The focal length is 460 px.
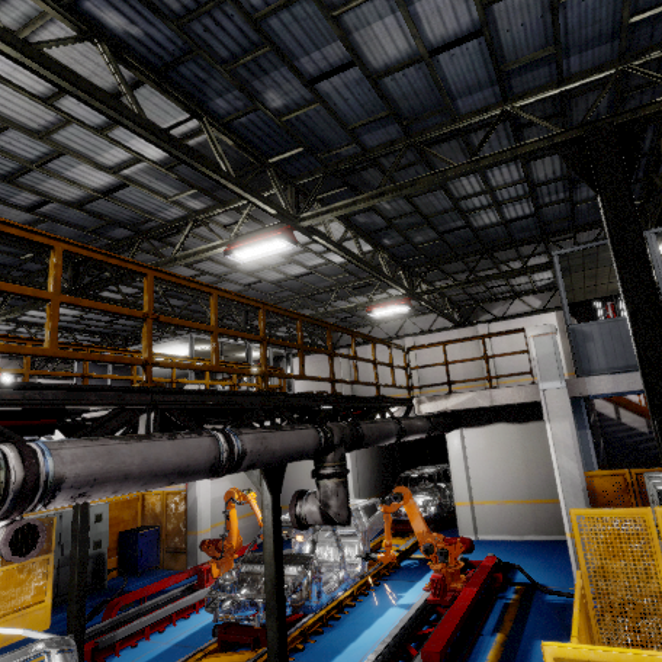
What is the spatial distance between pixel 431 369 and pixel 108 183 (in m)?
17.6

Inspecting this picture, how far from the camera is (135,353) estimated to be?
31.8ft

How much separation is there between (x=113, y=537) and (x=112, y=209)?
977 cm

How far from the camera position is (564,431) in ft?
31.9

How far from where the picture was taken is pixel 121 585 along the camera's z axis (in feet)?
44.5

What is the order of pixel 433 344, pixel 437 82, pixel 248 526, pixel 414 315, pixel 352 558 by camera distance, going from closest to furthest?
pixel 437 82 → pixel 352 558 → pixel 433 344 → pixel 248 526 → pixel 414 315

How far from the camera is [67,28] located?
6.38 meters

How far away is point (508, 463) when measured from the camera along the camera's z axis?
13810mm

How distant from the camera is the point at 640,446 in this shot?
18849mm

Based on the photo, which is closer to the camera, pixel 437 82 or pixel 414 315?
pixel 437 82

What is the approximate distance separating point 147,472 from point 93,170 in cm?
789

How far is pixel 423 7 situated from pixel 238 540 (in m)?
11.8

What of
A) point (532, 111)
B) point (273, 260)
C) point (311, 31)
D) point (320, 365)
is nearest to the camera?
point (311, 31)

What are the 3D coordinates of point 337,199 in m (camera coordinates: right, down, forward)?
(0.20, -3.32, 11.56)

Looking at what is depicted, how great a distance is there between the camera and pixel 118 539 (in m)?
14.8

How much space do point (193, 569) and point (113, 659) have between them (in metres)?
3.10

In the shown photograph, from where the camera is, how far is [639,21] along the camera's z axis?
259 inches

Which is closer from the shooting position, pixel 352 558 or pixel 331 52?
pixel 331 52

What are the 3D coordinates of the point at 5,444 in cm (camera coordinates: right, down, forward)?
(-221, 77, 337)

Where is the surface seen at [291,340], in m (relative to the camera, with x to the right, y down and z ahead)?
(-1.88, 0.42, 23.19)

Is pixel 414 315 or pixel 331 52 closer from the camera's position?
pixel 331 52

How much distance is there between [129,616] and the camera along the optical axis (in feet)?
33.3

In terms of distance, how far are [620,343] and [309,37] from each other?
28.2 ft
